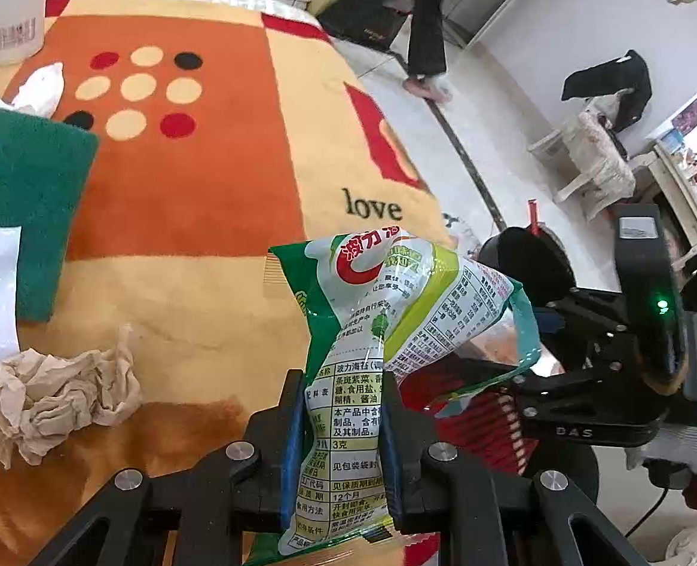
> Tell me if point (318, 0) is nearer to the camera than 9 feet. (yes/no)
Yes
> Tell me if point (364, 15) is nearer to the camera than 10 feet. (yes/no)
Yes
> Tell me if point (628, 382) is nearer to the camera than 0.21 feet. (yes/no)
No
